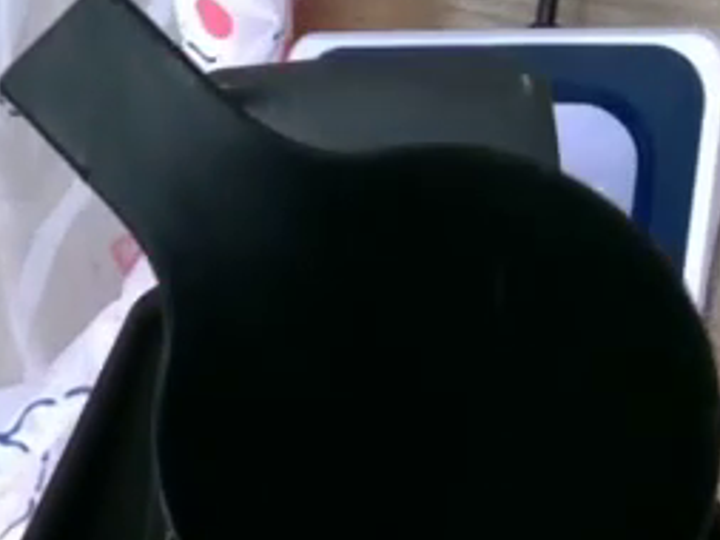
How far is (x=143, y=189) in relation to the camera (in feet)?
0.226

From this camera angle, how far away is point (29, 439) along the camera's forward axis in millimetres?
213

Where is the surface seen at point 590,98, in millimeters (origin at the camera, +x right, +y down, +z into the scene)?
(44, -33, 192)

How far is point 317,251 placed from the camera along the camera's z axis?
6.5 centimetres

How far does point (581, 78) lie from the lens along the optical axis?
0.192 metres

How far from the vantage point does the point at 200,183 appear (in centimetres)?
6.8

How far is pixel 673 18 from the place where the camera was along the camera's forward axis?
9.97 inches

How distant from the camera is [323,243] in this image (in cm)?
6.5

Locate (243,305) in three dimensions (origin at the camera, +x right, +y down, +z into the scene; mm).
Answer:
(-8, 3, 64)

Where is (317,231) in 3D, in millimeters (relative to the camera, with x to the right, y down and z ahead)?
(-3, -3, 66)

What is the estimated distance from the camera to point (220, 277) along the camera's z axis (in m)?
0.066

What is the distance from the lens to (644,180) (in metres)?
0.190
